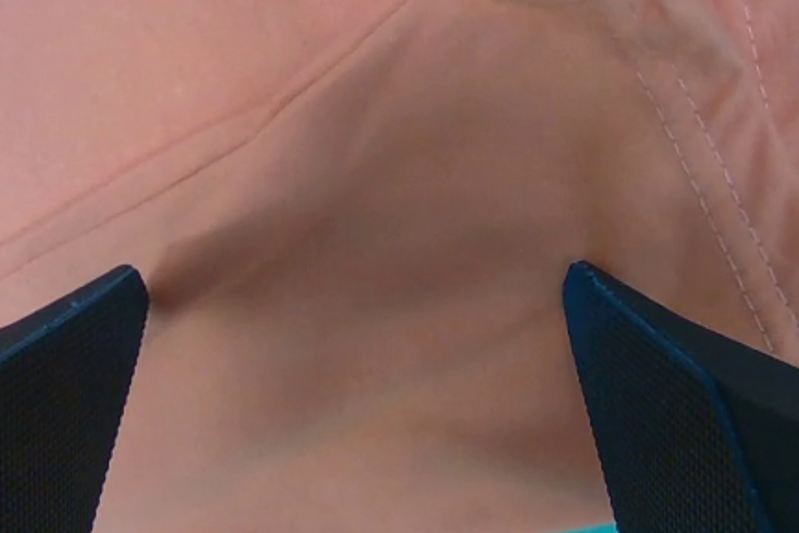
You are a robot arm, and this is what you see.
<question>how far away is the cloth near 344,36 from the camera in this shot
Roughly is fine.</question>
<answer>0.13 metres</answer>
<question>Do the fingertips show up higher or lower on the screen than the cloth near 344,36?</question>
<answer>lower</answer>
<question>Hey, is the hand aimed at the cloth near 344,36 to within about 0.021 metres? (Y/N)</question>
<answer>N</answer>
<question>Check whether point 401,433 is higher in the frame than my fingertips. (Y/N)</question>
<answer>N</answer>
